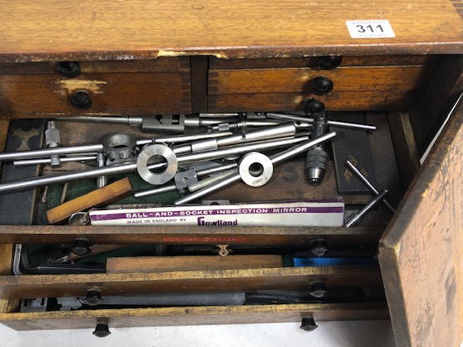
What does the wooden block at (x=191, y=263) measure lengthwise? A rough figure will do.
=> Approximately 16 cm.
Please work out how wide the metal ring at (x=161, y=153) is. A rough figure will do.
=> Approximately 4 cm.
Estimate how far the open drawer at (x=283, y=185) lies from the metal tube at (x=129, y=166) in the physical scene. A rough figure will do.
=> Approximately 15 cm.
